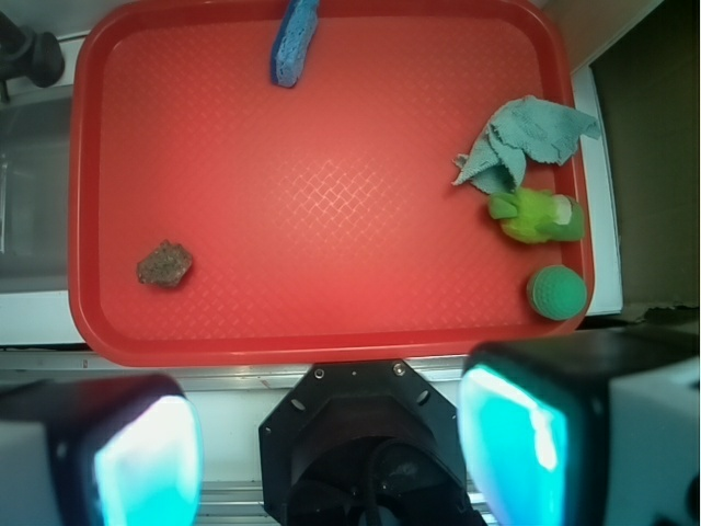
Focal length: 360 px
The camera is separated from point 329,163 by 28.8 centimeters.
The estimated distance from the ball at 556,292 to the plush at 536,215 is 5.7 centimeters.
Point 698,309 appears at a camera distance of 22.5 centimeters.
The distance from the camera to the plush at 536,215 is 25.7 centimeters.
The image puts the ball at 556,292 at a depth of 25.4 centimeters.
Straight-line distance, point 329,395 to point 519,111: 26.2 centimeters.
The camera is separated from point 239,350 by 26.8 centimeters.
